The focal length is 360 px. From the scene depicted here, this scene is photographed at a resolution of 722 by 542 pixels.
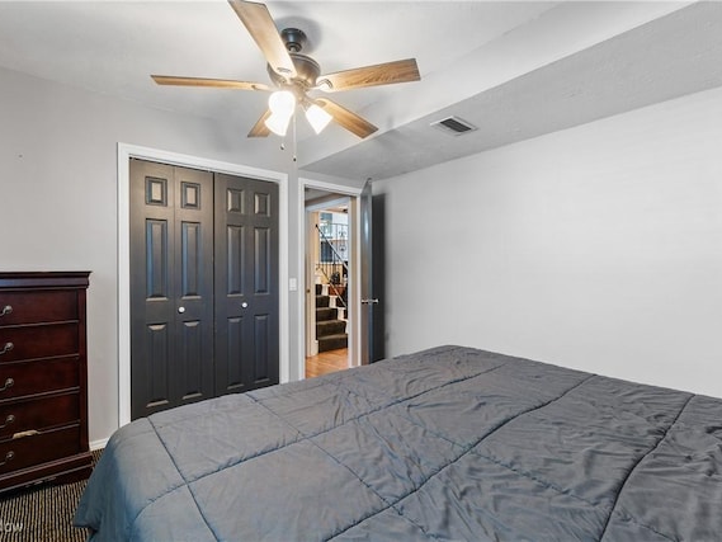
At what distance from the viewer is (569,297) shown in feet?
8.46

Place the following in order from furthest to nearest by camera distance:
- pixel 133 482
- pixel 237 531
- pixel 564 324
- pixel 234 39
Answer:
1. pixel 564 324
2. pixel 234 39
3. pixel 133 482
4. pixel 237 531

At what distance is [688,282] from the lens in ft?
6.86

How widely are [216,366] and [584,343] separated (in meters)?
2.80

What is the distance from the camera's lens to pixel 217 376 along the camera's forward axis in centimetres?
299

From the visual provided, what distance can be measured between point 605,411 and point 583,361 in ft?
4.70

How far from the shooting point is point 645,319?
225 cm

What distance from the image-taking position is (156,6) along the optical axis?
1679 millimetres

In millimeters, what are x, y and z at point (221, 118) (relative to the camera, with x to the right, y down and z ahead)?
(-1140, -1241, 2939)

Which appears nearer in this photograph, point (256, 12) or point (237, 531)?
point (237, 531)

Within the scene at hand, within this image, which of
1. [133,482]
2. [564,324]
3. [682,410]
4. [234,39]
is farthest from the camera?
[564,324]

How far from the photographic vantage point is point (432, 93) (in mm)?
2292

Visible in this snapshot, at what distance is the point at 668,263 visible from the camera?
216cm

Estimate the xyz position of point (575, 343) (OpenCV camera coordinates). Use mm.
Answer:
(1507, 509, 2548)

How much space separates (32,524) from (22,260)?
1461 millimetres

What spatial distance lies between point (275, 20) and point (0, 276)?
1880 mm

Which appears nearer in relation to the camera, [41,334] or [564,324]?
[41,334]

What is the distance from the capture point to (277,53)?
1.55 meters

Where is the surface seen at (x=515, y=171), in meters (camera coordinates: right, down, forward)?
(1.22, -0.78, 2.85)

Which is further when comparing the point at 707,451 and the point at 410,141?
the point at 410,141

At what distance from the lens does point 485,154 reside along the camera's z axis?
119 inches

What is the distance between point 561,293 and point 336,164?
2171mm

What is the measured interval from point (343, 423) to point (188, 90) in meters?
2.44
